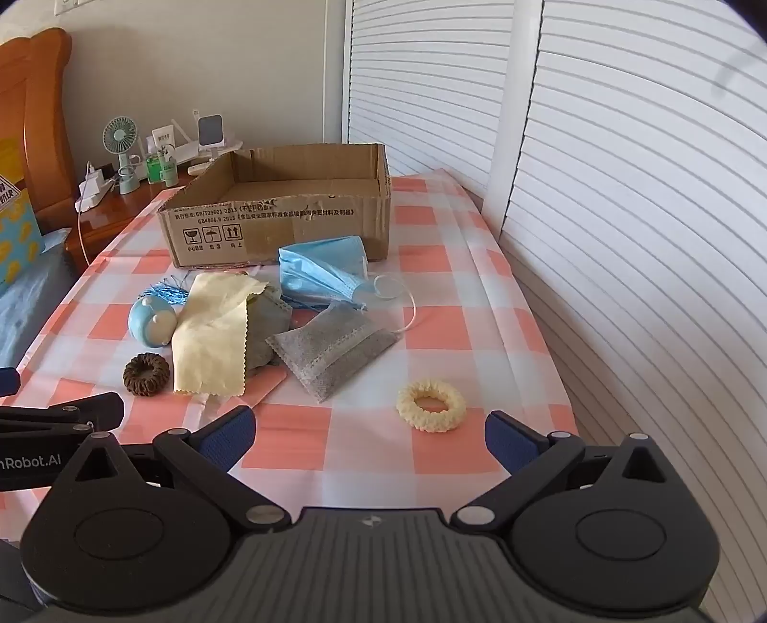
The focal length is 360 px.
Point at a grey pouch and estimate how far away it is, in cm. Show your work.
Location: (339, 340)
Edges: (314, 317), (358, 371)
Size in pixels = √((358 − 314)² + (371 − 317)²) = 70 px
Actual size ≈ 5.4 cm
Depth = focal length × actual size / size in pixels = 360 × 5.4 / 70 = 27.8 cm
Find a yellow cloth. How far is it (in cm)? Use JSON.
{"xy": [209, 338], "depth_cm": 25.5}
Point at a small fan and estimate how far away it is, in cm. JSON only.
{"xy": [121, 132], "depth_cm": 62.6}
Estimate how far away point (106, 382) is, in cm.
24.8
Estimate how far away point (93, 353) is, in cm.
27.2
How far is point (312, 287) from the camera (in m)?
0.307
